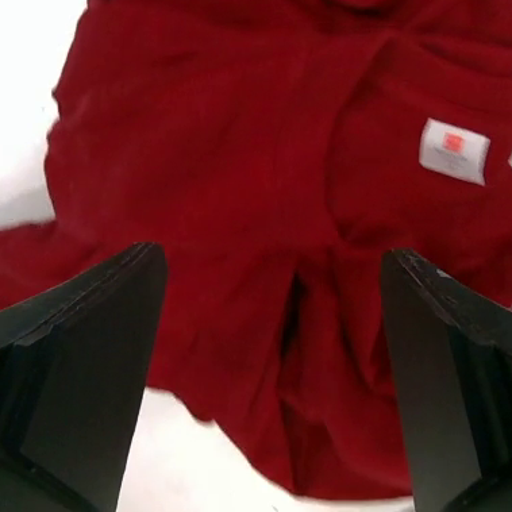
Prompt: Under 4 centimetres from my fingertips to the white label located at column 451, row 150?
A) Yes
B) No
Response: B

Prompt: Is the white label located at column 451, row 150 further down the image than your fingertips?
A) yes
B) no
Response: B

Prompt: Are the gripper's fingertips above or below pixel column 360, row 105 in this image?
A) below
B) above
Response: A

